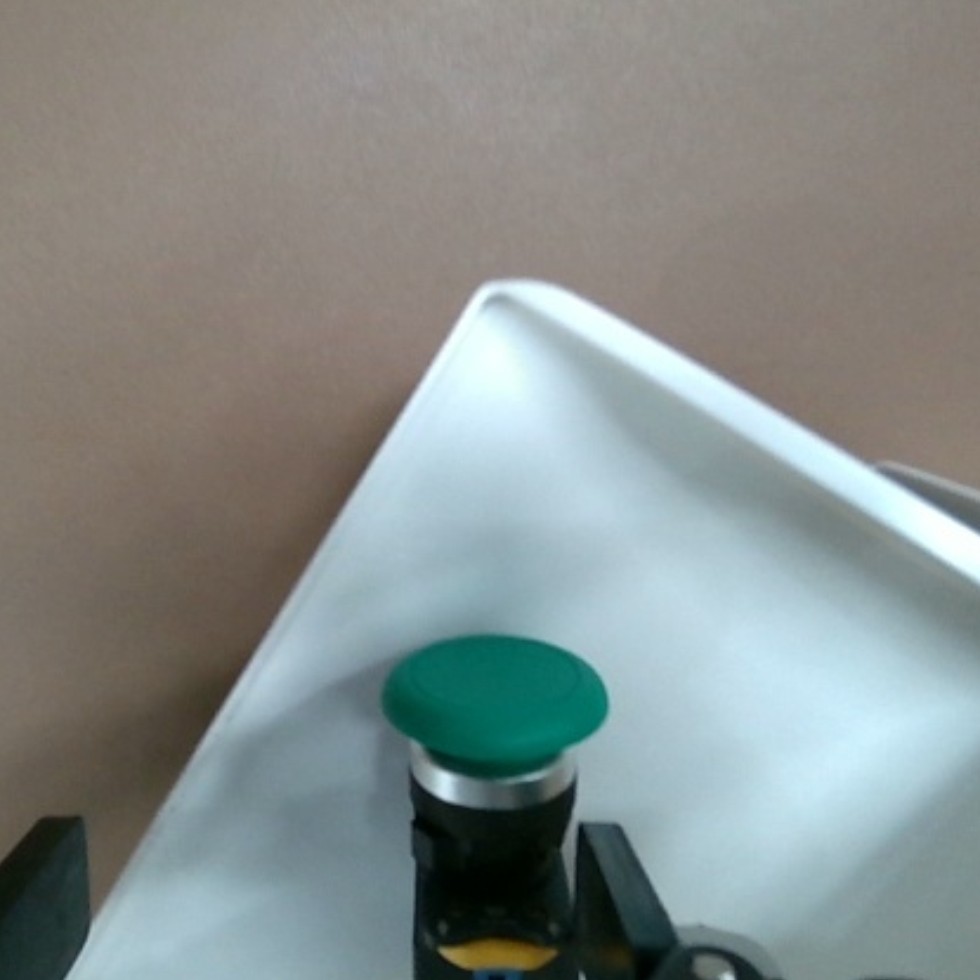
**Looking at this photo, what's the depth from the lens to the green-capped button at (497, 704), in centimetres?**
~16.4 cm

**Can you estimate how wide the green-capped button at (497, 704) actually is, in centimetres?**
~4.0 cm

